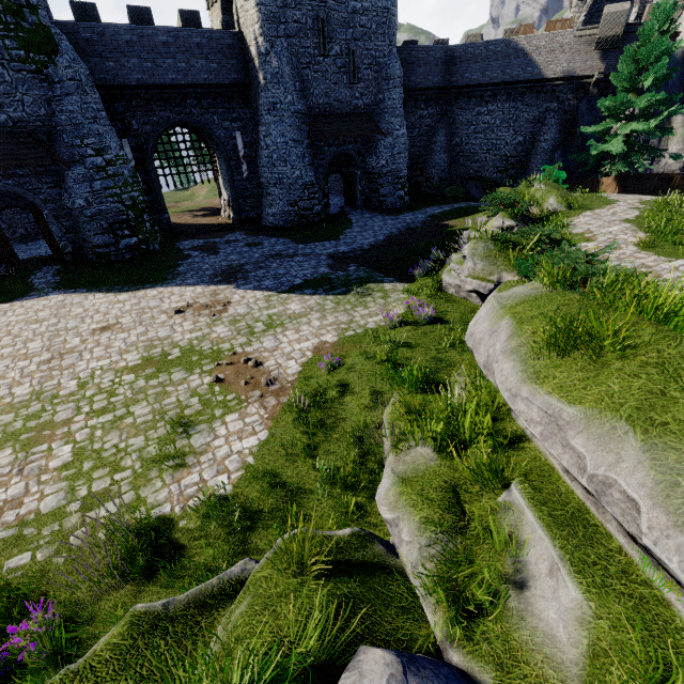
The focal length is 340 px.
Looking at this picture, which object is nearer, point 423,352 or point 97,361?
point 423,352

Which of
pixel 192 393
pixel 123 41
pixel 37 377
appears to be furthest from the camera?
pixel 123 41

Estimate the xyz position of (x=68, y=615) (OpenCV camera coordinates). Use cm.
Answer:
(-405, 405, 507)

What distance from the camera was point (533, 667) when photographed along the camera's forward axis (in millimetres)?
3037

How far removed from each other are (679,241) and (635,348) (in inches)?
429

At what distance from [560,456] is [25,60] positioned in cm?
2463

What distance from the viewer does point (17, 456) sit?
7535mm

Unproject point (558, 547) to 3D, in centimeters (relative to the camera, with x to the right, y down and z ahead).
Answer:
(224, 213, 354)

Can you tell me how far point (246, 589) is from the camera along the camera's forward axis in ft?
12.8

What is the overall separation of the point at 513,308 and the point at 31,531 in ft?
30.6

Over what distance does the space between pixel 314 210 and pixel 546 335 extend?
75.6 ft

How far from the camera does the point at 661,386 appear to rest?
10.3 feet

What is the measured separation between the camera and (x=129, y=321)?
12.6 m

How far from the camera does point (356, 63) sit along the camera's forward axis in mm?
22625

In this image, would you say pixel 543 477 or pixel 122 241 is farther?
pixel 122 241

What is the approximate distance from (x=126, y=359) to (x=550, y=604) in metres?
11.5

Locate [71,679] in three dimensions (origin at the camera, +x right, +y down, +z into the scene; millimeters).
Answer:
(-2488, 3096, 3141)

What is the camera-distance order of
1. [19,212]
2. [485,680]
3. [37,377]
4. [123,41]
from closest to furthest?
[485,680]
[37,377]
[123,41]
[19,212]

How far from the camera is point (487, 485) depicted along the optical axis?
468cm

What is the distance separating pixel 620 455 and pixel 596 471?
236 mm

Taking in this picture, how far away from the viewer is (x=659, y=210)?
513 inches

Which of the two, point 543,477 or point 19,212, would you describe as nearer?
point 543,477

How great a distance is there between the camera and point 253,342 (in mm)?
11016
